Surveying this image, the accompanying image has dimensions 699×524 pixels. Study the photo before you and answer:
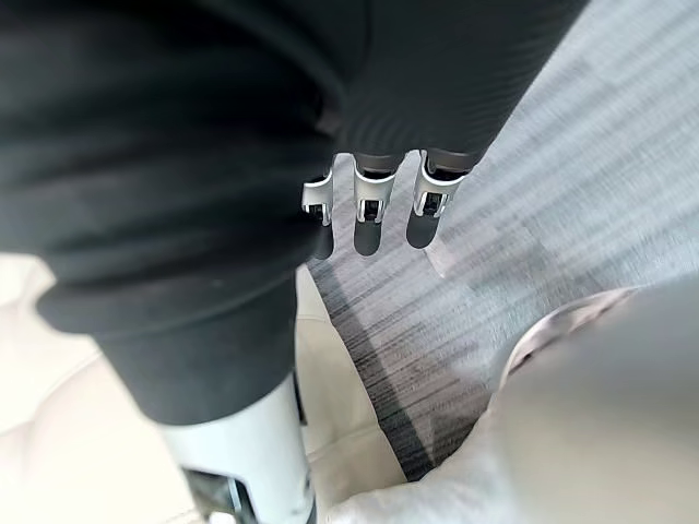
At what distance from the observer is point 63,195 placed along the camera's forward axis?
41mm

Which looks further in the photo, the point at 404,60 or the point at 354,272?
the point at 354,272

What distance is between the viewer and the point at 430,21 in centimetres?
5.4

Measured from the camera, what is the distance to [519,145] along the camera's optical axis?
58.8cm

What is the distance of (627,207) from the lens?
19.99 inches

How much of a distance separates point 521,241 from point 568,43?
0.376 metres

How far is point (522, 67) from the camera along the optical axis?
0.230 feet

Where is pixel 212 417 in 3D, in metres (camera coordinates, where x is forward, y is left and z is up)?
(0.064, 0.025, -0.027)

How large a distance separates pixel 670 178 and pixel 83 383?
805mm

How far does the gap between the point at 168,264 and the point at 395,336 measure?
1.931ft

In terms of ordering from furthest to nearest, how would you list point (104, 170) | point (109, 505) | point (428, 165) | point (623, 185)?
point (623, 185) > point (109, 505) > point (428, 165) > point (104, 170)

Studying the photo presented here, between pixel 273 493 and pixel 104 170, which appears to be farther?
pixel 273 493

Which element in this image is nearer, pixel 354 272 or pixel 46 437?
pixel 46 437

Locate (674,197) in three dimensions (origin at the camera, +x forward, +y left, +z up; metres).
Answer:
(0.485, -0.494, 0.118)

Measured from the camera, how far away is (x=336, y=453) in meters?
0.389

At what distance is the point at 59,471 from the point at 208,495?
14.21 inches

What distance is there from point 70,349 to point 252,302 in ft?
1.285

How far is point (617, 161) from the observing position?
52.3 centimetres

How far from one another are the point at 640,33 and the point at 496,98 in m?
0.751

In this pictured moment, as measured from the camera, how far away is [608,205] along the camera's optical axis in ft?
1.699

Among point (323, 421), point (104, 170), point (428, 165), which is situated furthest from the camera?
point (323, 421)

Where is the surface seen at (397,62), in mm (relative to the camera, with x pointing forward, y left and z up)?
(61, -10, 40)

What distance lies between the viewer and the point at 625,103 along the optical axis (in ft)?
1.748
